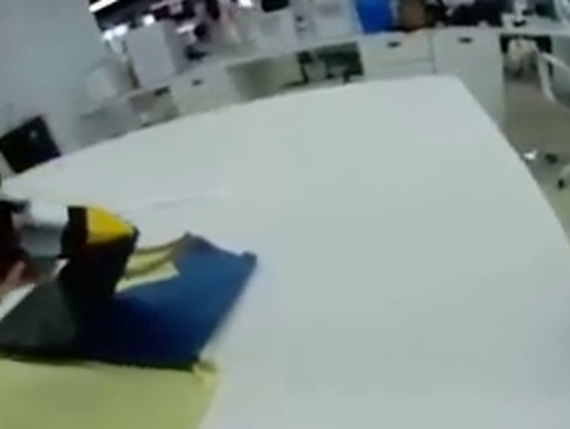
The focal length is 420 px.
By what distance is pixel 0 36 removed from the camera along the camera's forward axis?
104.62 inches

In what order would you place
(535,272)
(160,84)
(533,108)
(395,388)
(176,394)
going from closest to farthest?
(395,388) < (176,394) < (535,272) < (160,84) < (533,108)

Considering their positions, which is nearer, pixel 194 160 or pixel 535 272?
pixel 535 272

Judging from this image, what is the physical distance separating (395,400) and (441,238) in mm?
198

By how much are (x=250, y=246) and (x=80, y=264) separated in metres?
0.194

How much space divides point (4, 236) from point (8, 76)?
3.368m

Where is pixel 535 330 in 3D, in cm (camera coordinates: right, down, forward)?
(19.5, 7.6, 27.7)

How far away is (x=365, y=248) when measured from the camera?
42.1 cm

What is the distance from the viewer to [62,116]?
9.719 ft

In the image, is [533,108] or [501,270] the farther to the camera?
[533,108]

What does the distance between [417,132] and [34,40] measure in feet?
10.894

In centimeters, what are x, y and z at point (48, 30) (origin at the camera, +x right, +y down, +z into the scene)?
(-185.6, -165.3, 290.3)

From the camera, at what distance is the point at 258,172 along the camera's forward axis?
2.205 ft

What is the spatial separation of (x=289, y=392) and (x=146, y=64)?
8.835 ft

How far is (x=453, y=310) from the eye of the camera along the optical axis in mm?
317

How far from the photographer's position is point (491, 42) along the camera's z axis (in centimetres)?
201.8

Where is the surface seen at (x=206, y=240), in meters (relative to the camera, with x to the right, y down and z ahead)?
(-0.094, 0.030, 0.501)

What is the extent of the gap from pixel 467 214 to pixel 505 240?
6.2 cm

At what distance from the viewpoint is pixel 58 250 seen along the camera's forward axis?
30.0 cm

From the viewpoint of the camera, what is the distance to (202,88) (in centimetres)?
251.8

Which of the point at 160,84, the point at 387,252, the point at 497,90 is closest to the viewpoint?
the point at 387,252

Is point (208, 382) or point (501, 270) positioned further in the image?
point (501, 270)

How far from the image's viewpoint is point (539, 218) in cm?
40.2
